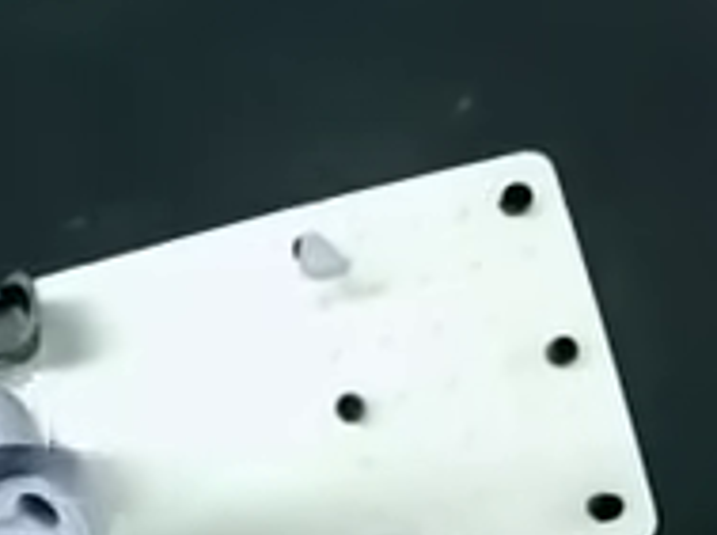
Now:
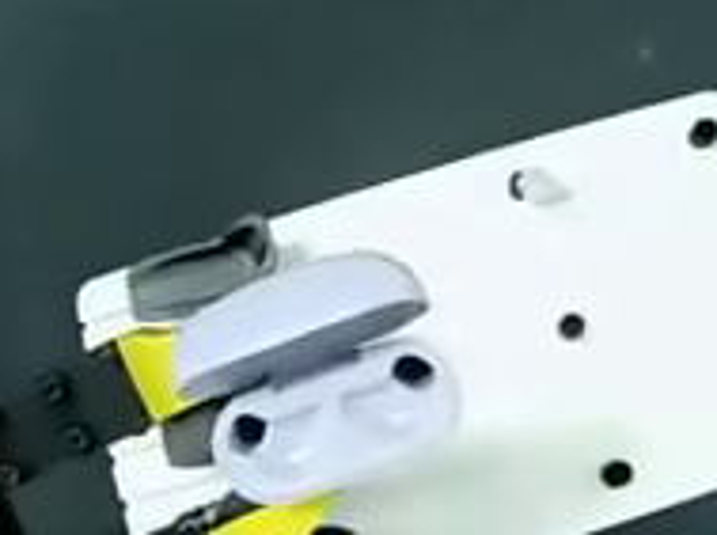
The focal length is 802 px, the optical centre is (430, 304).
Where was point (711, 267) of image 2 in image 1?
[512, 348]
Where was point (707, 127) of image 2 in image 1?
[520, 192]
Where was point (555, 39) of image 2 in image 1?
[365, 89]
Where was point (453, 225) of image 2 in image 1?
[226, 294]
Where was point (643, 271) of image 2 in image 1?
[436, 349]
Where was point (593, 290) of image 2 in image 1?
[377, 368]
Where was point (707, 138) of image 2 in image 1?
[520, 204]
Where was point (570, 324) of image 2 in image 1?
[348, 405]
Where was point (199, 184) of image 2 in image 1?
out of view
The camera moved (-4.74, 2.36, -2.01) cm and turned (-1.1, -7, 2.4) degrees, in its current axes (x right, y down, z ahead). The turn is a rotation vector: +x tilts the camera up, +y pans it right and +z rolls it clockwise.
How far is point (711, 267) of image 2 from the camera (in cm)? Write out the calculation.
In image 1: (512, 348)
Lens distortion: too large to triangulate
Depth ≈ 31.3 cm
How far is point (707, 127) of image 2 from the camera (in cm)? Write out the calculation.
In image 1: (520, 192)
Lens distortion: too large to triangulate
Depth ≈ 31.5 cm
